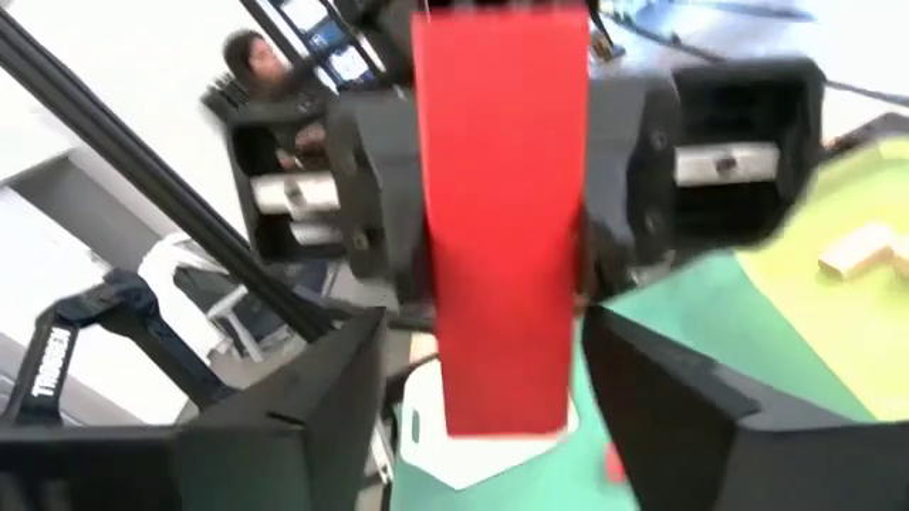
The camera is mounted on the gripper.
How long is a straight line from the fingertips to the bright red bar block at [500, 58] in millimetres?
roughly 59 mm

